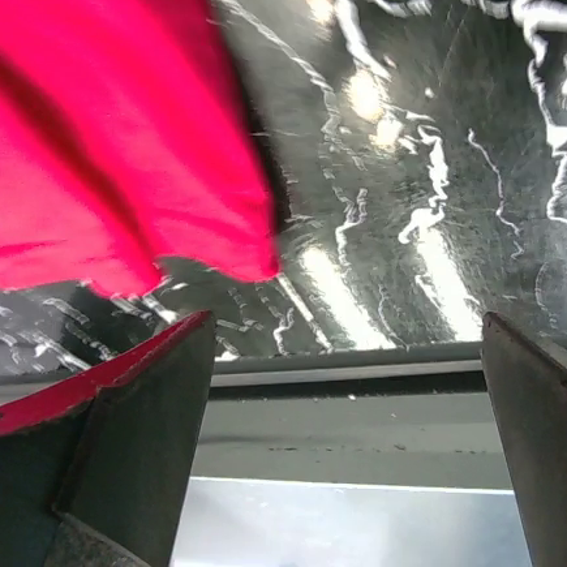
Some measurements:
Are my finger tips less than 29 cm off from the red cloth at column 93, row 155? True or false?
=> True
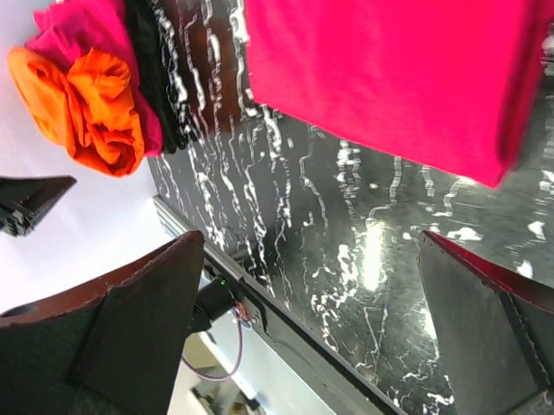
Are my finger tips less than 5.4 cm off from the red cloth at column 401, row 52? True or false?
=> False
